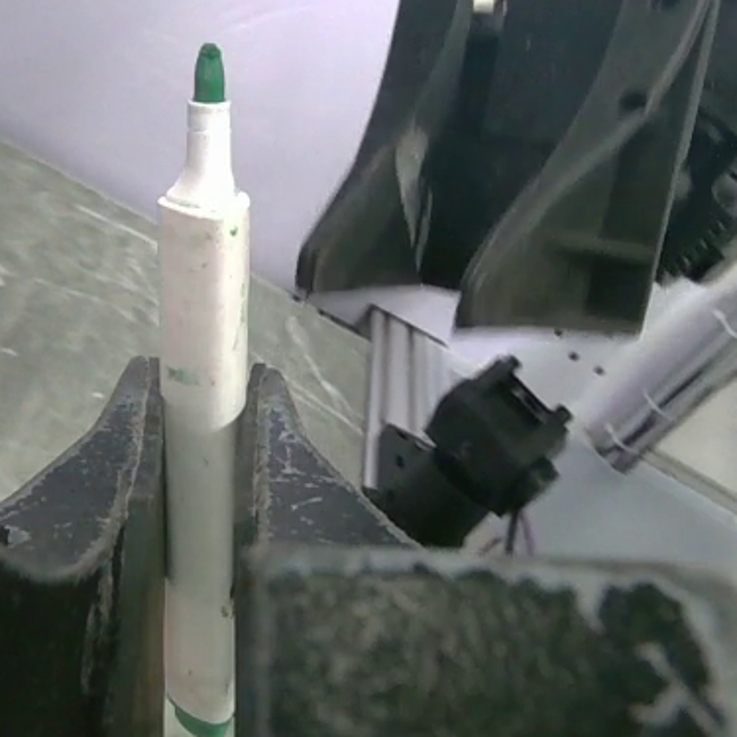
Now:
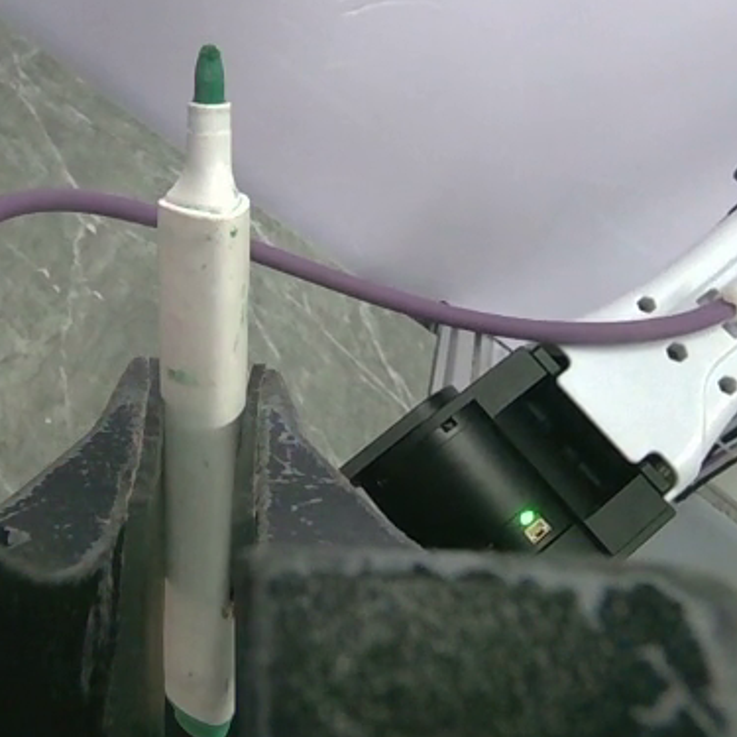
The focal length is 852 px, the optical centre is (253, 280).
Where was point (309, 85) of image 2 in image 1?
hidden
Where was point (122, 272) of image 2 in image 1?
[35, 323]
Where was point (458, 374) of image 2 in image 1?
[394, 383]
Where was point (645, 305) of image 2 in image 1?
moved
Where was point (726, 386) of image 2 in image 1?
moved
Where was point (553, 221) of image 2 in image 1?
hidden
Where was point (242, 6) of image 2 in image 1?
[130, 31]
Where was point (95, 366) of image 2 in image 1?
[14, 429]
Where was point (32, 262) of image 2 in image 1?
out of view
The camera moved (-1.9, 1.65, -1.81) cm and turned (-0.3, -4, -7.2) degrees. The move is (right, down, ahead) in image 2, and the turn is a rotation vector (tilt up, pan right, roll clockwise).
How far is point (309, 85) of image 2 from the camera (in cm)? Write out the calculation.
Match in image 1: hidden, so can't triangulate
Estimated depth ≈ 83.1 cm
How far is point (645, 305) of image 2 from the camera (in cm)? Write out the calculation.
Match in image 1: it moved, so can't triangulate
Estimated depth ≈ 28.0 cm
